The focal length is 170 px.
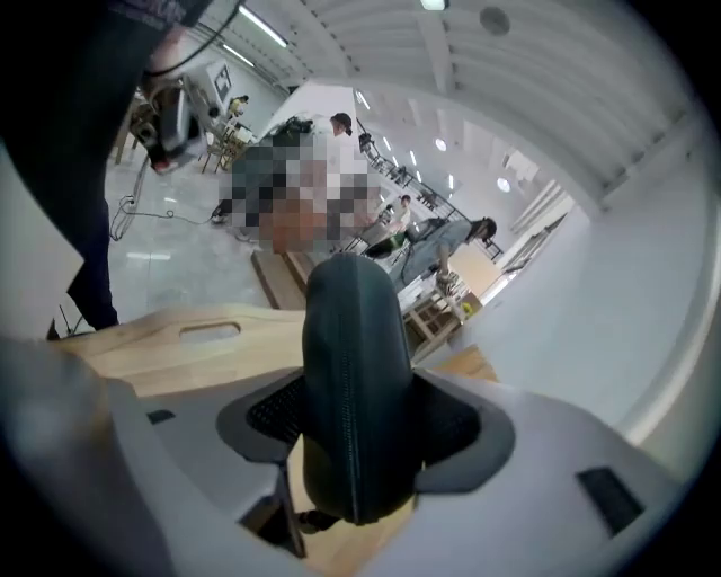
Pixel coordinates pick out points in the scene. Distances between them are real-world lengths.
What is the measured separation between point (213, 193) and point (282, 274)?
1.571 metres

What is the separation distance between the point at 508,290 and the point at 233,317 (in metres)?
2.490

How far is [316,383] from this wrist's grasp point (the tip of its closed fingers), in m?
0.028

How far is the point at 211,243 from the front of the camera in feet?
4.029

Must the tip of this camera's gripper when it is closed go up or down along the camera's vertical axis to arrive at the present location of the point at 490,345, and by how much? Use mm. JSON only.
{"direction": "down", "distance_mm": 383}

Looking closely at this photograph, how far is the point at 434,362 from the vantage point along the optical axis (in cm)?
132.5

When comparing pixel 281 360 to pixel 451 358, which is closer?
pixel 281 360

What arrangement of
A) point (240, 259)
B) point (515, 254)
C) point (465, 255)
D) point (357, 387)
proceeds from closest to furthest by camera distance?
1. point (357, 387)
2. point (240, 259)
3. point (465, 255)
4. point (515, 254)

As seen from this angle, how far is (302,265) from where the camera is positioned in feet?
5.737

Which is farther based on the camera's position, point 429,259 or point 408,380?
point 429,259

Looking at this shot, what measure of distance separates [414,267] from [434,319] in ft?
3.409

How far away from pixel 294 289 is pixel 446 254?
1.354m

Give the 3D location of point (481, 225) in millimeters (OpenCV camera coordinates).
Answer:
(977, -489, 1184)

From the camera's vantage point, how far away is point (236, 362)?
0.790 ft

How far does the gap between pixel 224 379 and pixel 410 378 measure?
0.940 feet

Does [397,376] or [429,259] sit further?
[429,259]

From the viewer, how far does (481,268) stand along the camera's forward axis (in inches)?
100.38

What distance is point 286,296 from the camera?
140.2cm

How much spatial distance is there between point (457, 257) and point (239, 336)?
311.7 centimetres

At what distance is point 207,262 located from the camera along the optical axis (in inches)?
43.36

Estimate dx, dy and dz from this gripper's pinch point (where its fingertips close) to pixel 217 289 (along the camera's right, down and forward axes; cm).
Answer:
(-105.1, -3.0, 93.8)

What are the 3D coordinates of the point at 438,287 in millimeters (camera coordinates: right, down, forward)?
(647, 17, 1360)

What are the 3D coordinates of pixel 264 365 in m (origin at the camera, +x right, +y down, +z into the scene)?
(-0.182, 0.149, 0.278)

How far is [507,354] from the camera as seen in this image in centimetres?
79.3

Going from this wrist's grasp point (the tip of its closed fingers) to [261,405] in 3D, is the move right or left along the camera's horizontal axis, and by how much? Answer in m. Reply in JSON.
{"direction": "left", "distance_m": 0.035}

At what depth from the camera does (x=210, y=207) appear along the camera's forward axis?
1.447 meters

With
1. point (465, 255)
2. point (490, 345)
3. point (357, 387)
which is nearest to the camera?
point (357, 387)
